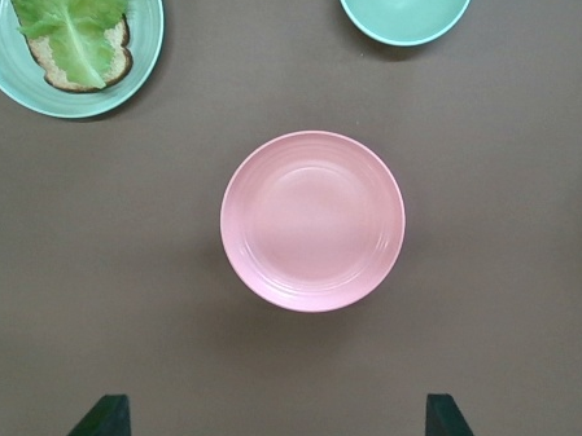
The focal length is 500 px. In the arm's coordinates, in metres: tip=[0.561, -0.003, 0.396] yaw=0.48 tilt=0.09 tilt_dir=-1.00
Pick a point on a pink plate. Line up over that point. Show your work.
Pink plate: at (311, 211)
Going straight down, the gripper lands at: (298, 208)
Gap right in the picture: about 0.014 m
Gap up in the picture: about -0.003 m
Picture right, in the arm's axes = (cos(yaw), sin(yaw)) = (cos(0.48), sin(0.48)) = (0.887, 0.462)
Picture up, in the arm's axes = (-sin(yaw), cos(yaw)) = (-0.462, 0.887)
Move = gap right * picture right + gap up * picture up = 0.014 * (0.887, 0.462) + (-0.003) * (-0.462, 0.887) = (0.014, 0.004) m
Goal = tip + move = (0.561, -0.003) + (0.014, 0.004) = (0.575, 0.001) m
Distance to move = sqrt(0.014^2 + 0.004^2) = 0.015 m
Lined up before moving (within 0.02 m)? 0.015 < 0.02, so yes
